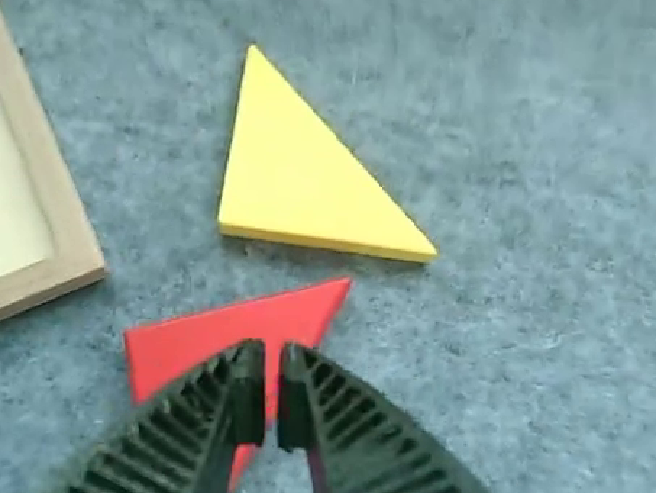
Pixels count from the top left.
Tell me whether pixel column 507, row 132 is closer to the camera than pixel column 10, row 428.
Answer:
Nope
Which is further off, pixel column 34, row 138 or pixel column 242, row 353?
Answer:
Pixel column 34, row 138
Checking: how far is pixel column 154, row 9 from my camera right now?
Answer:
About 22.9 centimeters
Give the depth of pixel column 197, row 267 relative to the camera.
Answer:
About 19.8 centimeters
What distance is pixel column 606, row 386 from the camera at?
Answer:
About 19.8 centimeters
